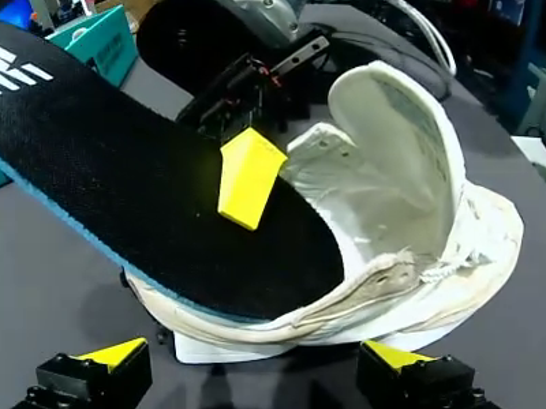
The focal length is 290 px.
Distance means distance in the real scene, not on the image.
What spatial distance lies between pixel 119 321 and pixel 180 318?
11.6 centimetres

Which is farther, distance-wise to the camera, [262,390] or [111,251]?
[262,390]

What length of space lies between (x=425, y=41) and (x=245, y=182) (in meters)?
2.87

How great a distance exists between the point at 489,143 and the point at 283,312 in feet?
1.20

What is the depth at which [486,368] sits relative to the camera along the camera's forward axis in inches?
5.83

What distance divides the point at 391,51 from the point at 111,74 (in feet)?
1.71

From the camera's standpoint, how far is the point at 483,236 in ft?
0.42

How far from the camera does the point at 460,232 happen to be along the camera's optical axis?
119 millimetres

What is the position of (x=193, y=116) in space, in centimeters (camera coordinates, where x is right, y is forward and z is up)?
(-5.5, 19.1, 6.3)

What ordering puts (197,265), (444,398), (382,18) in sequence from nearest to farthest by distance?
(444,398) → (197,265) → (382,18)

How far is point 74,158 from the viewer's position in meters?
0.08

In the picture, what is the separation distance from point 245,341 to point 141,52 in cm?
18.3

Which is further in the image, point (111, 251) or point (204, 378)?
point (204, 378)

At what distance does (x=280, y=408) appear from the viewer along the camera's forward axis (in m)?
0.15

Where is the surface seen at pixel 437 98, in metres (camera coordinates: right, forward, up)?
(0.247, 0.368, 0.168)

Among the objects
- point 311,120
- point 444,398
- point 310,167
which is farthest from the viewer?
point 311,120

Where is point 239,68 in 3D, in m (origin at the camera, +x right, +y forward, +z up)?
(-0.020, 0.162, 0.084)

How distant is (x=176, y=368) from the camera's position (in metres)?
0.17

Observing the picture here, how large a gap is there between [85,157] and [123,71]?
52.1cm

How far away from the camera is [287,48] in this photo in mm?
156

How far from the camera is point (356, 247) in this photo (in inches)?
7.37

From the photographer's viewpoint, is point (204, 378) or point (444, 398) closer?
point (444, 398)

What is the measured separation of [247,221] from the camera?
0.12 metres
